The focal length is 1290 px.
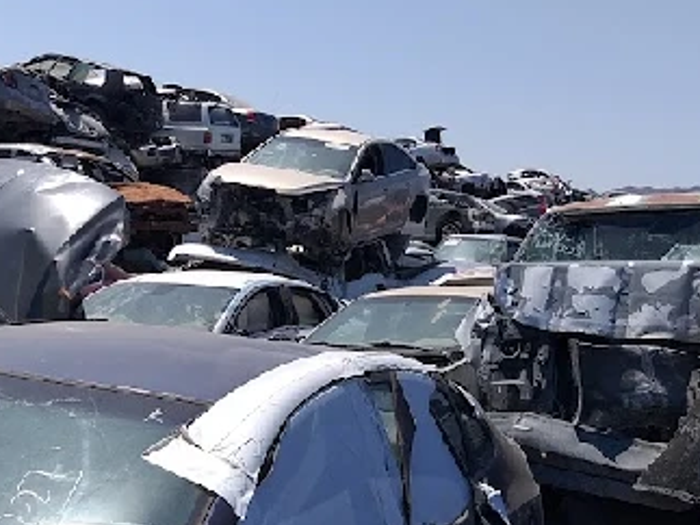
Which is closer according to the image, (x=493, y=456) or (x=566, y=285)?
(x=493, y=456)

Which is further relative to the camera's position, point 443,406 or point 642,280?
point 642,280

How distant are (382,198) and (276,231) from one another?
5.37 ft

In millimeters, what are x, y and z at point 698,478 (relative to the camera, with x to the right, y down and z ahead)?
(1817, 1122, 6697)

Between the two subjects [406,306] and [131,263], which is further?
[131,263]

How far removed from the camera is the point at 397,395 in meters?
3.93

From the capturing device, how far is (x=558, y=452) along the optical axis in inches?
292

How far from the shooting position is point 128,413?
3198mm

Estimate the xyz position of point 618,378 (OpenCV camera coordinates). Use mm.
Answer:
(1580, 682, 7571)

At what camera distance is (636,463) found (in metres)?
7.11

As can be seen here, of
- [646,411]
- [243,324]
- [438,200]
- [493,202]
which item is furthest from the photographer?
[493,202]

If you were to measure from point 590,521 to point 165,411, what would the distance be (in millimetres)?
4885

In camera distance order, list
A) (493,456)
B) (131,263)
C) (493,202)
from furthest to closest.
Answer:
(493,202), (131,263), (493,456)

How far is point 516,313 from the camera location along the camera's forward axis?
7.95m

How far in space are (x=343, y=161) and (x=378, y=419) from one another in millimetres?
12240

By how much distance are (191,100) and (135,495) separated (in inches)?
917

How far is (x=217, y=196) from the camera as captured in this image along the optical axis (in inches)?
602

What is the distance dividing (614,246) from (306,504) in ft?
17.8

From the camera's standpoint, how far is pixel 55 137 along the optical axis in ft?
62.9

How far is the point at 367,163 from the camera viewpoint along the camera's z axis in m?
16.2

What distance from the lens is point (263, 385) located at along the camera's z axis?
10.9 ft

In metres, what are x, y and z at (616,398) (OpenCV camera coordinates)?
(1.56, 0.79, 7.56)

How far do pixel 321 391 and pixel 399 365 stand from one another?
67 centimetres
